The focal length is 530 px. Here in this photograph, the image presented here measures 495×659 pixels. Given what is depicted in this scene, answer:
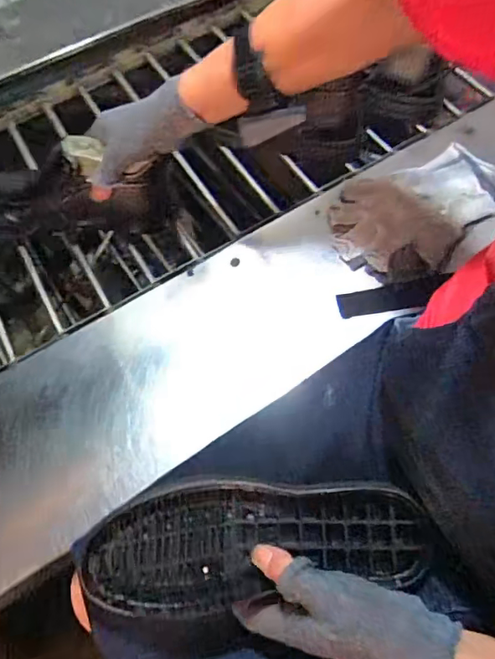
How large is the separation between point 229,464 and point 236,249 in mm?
287

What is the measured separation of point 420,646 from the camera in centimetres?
36.1

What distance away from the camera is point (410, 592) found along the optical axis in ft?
1.385

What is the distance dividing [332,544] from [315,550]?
0.051 feet

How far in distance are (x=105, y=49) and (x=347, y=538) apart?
833 mm

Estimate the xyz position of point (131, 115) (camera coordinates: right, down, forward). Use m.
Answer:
(-0.131, -0.242, 0.603)

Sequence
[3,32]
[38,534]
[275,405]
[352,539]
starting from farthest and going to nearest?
[3,32]
[38,534]
[275,405]
[352,539]

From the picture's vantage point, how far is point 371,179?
674 mm

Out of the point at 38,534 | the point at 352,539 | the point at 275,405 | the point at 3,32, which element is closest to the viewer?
the point at 352,539

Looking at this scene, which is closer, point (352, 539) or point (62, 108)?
point (352, 539)

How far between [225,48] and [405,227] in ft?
0.920

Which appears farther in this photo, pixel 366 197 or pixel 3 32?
pixel 3 32

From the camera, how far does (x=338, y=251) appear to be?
0.638m

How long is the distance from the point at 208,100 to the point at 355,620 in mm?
495

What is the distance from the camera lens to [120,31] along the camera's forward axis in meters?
0.872

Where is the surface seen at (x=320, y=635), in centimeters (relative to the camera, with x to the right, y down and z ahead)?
(5.4, 22.6, 38.8)

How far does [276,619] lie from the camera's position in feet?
1.395

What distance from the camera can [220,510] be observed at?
1.538 ft

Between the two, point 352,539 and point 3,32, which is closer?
point 352,539

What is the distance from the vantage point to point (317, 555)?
447 mm

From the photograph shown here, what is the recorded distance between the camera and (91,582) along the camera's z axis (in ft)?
1.462

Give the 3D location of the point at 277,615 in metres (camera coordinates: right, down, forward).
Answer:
(0.024, 0.232, 0.426)

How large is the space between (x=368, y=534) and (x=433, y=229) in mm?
364
